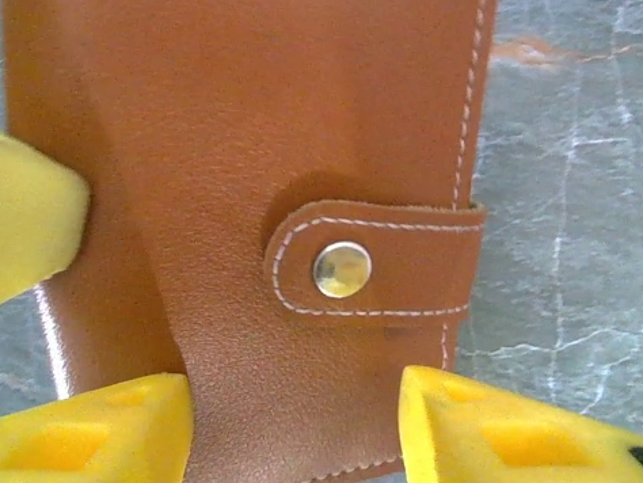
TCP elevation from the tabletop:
35 millimeters.
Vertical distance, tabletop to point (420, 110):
34 millimeters.
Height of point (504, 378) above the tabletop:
0 millimeters.
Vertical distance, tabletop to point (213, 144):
47 millimeters.
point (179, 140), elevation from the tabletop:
50 millimeters.
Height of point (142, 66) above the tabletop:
54 millimeters.
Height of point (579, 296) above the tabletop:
0 millimeters.
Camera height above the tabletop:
123 millimeters.
